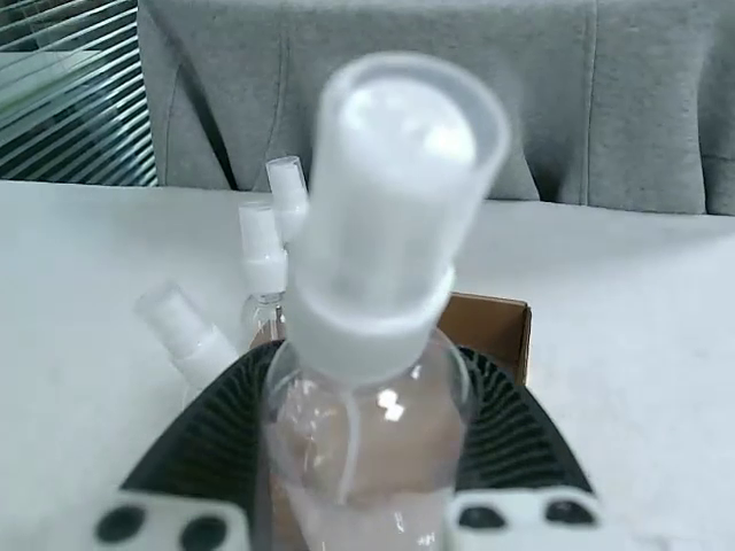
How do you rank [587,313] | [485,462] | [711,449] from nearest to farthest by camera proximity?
[485,462], [711,449], [587,313]

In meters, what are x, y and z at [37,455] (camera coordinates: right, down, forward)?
(-0.209, 0.110, 0.317)

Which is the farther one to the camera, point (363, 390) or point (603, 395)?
point (603, 395)

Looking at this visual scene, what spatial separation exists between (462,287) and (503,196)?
0.397 feet

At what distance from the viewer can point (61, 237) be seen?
1.674 ft

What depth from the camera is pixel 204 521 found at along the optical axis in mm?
74

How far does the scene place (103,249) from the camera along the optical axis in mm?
488

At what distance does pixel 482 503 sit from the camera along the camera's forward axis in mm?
78

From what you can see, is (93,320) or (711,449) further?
(93,320)

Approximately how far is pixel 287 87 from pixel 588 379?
1.201 feet

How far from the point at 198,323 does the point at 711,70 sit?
386 millimetres

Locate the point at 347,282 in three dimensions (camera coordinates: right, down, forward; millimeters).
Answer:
(-5, 1, 86)

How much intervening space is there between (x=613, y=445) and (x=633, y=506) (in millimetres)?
36

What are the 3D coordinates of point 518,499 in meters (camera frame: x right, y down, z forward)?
(0.021, 0.034, 0.080)

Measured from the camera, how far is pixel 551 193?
1.577 ft

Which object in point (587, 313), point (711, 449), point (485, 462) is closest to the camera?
point (485, 462)

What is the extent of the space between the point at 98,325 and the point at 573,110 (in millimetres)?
409

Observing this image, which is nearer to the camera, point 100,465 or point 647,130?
point 100,465

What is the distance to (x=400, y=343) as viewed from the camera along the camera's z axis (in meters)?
0.094

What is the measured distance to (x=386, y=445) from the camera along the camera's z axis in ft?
0.330

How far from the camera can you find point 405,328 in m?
0.092

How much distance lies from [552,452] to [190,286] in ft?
1.298

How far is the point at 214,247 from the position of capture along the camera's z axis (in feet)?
1.562
